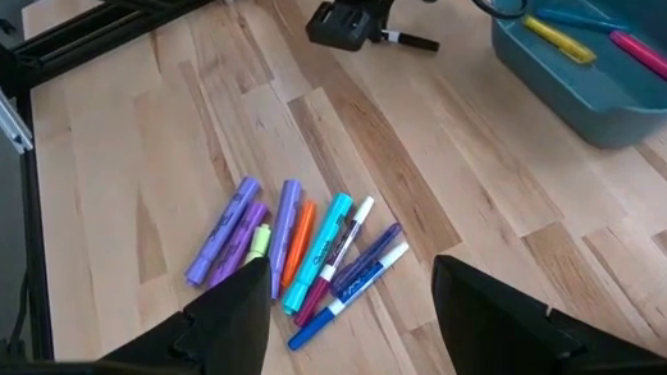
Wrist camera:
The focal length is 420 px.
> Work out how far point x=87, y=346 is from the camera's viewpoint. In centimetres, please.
About 39.1 cm from the camera.
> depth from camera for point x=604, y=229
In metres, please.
Depth: 0.359 m.
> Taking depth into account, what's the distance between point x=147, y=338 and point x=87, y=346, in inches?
About 16.2 in.
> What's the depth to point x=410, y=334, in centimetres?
It's about 34.8 cm away.
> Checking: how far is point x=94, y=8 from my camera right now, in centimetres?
Approximately 59.3 cm.
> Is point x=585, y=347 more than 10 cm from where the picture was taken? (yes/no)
No
